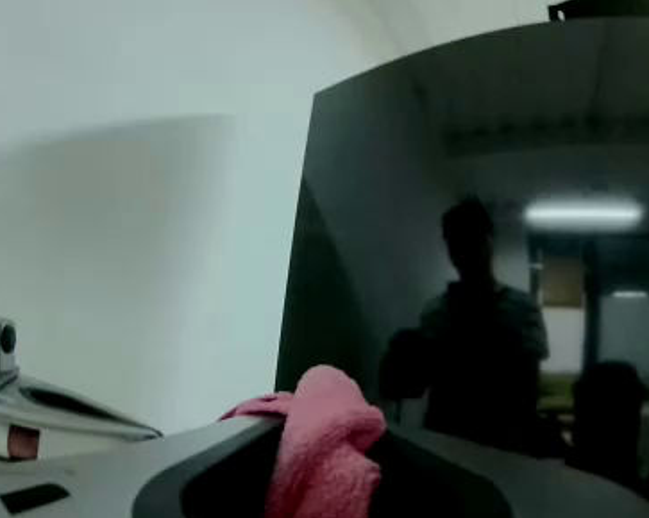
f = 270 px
1. Say whether the cloth is located less than 94 millimeters from the camera that shot this. (Y/N)
Write "not visible" for anything that's not in the picture.
Y
2. How far away does the spot at x=208, y=463 sit from the point where this was shot in mm? Just the number.
55
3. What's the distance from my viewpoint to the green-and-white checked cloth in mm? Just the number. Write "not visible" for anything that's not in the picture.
not visible
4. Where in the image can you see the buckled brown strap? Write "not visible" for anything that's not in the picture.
not visible
